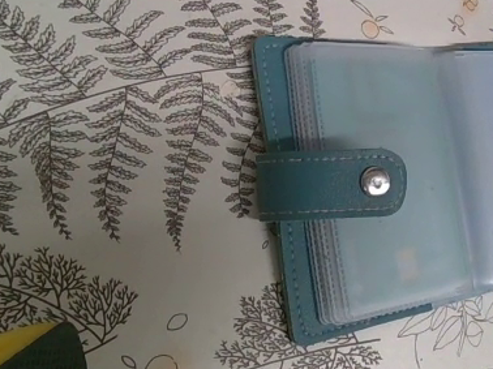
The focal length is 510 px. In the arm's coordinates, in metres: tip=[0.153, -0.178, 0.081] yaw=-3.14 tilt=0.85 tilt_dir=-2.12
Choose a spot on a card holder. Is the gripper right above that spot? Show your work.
Card holder: at (472, 131)
Going straight down, the gripper lands at: (210, 323)
Error right in the picture: about 0.100 m
Error up in the picture: about 0.071 m
Picture right, in the arm's axes = (cos(yaw), sin(yaw)) = (cos(-3.14), sin(-3.14)) = (-1.000, -0.002)
Picture up, in the arm's axes = (-sin(yaw), cos(yaw)) = (0.002, -1.000)
Move = error right * picture right + error up * picture up = 0.100 * (-1.000, -0.002) + 0.071 * (0.002, -1.000) = (-0.100, -0.071) m
Target = tip + move = (0.153, -0.178) + (-0.100, -0.071) = (0.053, -0.249) m
Length of the move = sqrt((-0.100)^2 + (-0.071)^2) = 0.123 m
Lined up (within 0.02 m)? 0.123 >= 0.02, so no
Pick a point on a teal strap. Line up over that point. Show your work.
Teal strap: at (301, 184)
Going straight down, the gripper lands at: (210, 323)
Error right in the picture: about 0.020 m
Error up in the picture: about 0.041 m
Picture right, in the arm's axes = (cos(yaw), sin(yaw)) = (cos(-3.14), sin(-3.14)) = (-1.000, -0.002)
Picture up, in the arm's axes = (-sin(yaw), cos(yaw)) = (0.002, -1.000)
Move = error right * picture right + error up * picture up = 0.020 * (-1.000, -0.002) + 0.041 * (0.002, -1.000) = (-0.020, -0.041) m
Target = tip + move = (0.153, -0.178) + (-0.020, -0.041) = (0.133, -0.219) m
Length of the move = sqrt((-0.020)^2 + (-0.041)^2) = 0.046 m
Lined up before the move (within 0.02 m)? 0.046 >= 0.02, so no
